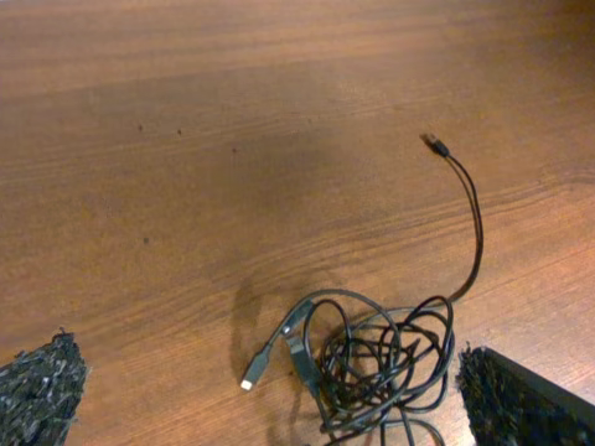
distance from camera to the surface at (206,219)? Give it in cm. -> ~36.9 cm
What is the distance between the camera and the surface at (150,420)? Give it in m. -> ~0.282 m
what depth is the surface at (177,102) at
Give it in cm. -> ~42.7 cm
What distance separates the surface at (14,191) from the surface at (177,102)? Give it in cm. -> ~18.0 cm
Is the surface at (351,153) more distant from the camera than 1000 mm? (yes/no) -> no
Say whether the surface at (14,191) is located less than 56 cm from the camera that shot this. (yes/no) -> yes
